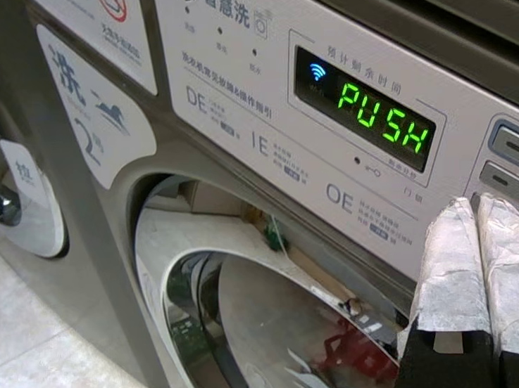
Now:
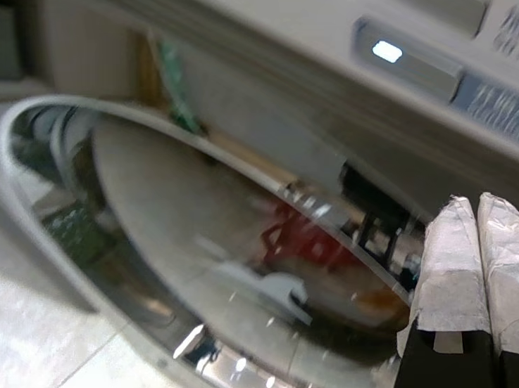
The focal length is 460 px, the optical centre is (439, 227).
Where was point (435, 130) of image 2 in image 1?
hidden
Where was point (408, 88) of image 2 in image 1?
hidden
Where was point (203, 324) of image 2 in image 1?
out of view
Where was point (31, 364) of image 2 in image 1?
out of view
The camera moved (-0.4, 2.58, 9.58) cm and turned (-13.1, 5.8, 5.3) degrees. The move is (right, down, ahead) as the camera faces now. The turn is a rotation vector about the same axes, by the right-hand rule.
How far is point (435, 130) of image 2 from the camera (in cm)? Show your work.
Same point in image 1: hidden, so can't triangulate
Depth ≈ 12.8 cm
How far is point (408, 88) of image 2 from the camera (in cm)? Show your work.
Same point in image 1: hidden, so can't triangulate
Depth ≈ 12.2 cm
